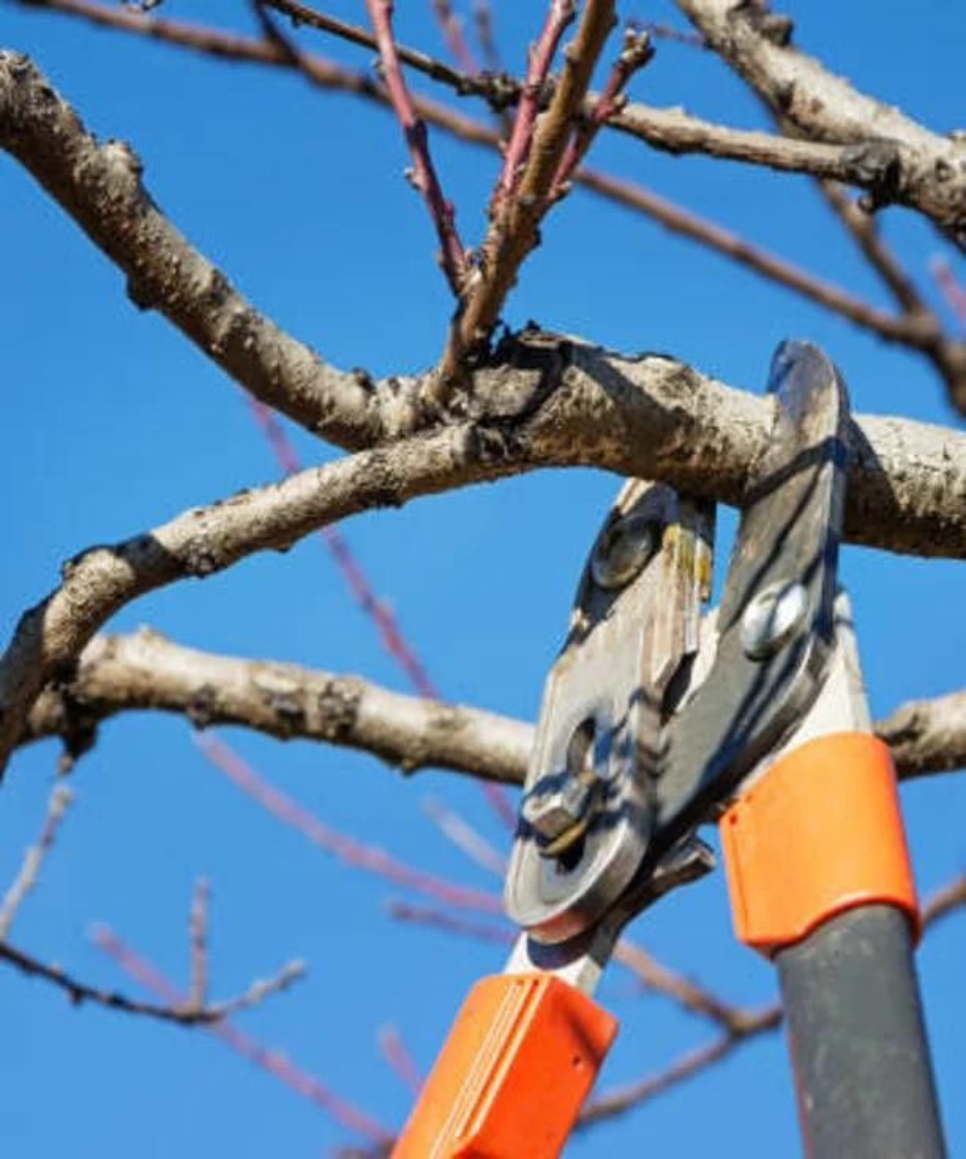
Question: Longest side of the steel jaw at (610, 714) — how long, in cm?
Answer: Roughly 11.2 cm.

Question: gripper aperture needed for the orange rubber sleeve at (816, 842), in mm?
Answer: Roughly 46 mm.

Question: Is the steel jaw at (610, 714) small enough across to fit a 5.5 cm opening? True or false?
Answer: True.

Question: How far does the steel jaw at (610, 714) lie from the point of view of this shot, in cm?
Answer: Roughly 76.0 cm.

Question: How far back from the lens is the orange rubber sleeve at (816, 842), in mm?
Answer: Roughly 682 mm.

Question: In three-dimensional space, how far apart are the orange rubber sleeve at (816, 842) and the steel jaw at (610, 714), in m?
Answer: Roughly 0.092 m.

